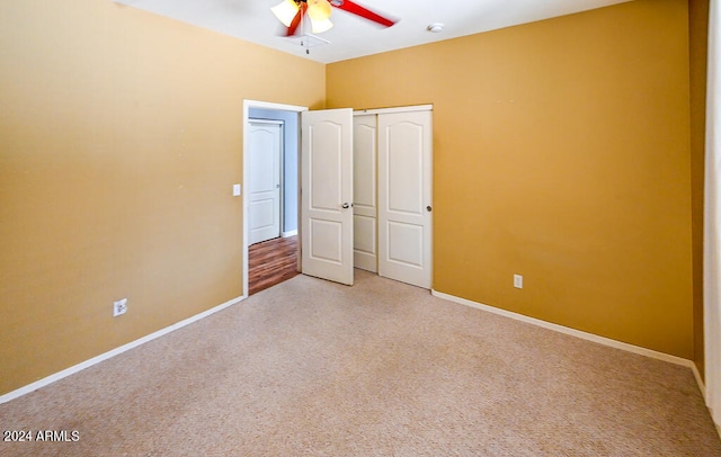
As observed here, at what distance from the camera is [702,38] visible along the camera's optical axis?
2.18 m

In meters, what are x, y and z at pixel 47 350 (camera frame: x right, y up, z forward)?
(-2.12, -0.83, 2.40)

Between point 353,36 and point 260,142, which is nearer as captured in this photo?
point 353,36

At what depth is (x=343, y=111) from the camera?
13.1 ft

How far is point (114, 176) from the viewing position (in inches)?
105

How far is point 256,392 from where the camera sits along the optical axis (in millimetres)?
2283

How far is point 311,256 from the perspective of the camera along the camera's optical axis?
4520 mm

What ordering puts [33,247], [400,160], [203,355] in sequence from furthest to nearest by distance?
[400,160], [203,355], [33,247]

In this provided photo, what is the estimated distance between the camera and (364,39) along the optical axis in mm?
3586

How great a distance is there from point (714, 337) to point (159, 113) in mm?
3867

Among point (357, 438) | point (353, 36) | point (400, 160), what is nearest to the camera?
point (357, 438)

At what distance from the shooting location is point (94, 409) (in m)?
2.12

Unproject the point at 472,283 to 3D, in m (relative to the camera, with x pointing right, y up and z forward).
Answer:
(1.15, -0.56, 3.63)

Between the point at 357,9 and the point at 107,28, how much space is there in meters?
1.91

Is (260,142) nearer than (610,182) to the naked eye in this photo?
No

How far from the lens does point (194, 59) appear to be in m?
3.15

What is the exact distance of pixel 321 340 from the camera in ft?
9.68

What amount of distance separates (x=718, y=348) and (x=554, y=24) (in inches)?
103

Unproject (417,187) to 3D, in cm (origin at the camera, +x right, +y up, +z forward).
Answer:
(64, 47, 399)

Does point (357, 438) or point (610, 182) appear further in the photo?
point (610, 182)

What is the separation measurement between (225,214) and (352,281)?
1.61 meters

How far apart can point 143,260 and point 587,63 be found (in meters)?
3.93

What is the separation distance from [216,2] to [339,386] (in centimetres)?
296
